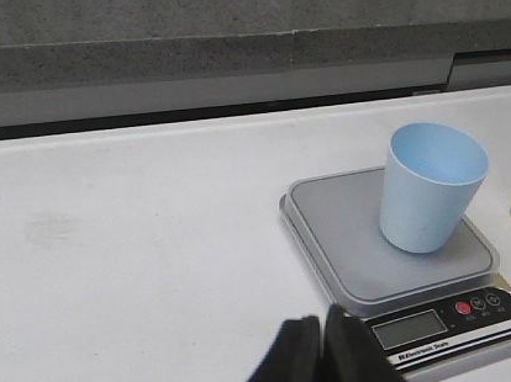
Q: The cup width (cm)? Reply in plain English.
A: The width across the cup works out to 6.5cm.
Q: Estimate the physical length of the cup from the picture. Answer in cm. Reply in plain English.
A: At full length, the cup measures close to 10.0cm.
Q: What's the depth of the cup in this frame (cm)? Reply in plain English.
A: Seen from the camera, the cup lies at a depth of 48.0cm.
